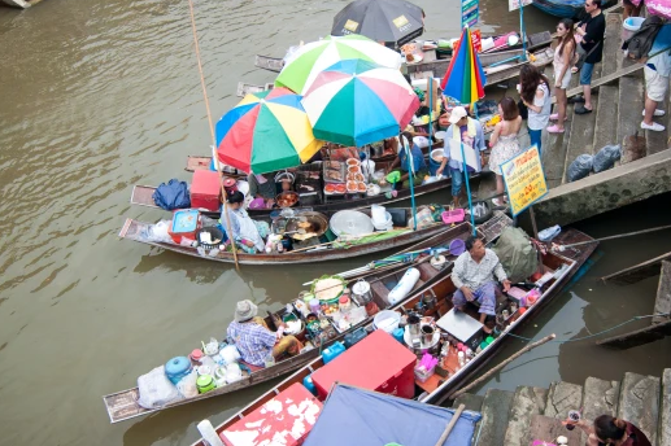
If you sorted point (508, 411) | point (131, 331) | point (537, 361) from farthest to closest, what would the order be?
point (131, 331) > point (537, 361) > point (508, 411)

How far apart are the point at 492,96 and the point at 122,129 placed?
800 centimetres

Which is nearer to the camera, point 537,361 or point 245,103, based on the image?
point 537,361

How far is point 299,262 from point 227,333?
1905 mm

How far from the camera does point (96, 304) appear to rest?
10.6 m

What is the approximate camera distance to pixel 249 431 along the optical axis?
23.7ft

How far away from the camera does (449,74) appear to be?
9.13 m

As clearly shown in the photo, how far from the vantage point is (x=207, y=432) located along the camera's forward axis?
7553 mm

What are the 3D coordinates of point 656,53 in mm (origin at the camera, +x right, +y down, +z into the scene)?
(4689, -2473, 9058)

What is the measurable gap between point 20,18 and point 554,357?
17.2 meters

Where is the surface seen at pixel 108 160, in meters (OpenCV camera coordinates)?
(-4.69, -1.29, 13.53)

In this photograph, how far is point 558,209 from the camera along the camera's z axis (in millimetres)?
9555

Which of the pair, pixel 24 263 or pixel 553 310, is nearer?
pixel 553 310

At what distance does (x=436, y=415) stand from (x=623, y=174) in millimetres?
5554

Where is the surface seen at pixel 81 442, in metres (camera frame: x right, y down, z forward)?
(-3.45, 3.00, 8.68)

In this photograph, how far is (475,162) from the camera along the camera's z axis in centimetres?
994

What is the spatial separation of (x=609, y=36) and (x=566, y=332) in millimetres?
6648

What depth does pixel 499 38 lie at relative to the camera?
45.6ft

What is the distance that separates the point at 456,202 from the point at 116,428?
6.24 metres

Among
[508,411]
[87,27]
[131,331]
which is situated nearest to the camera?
[508,411]

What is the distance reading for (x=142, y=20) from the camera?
58.0ft

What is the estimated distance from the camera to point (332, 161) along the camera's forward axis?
11.3 meters

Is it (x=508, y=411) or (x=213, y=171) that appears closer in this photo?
(x=508, y=411)
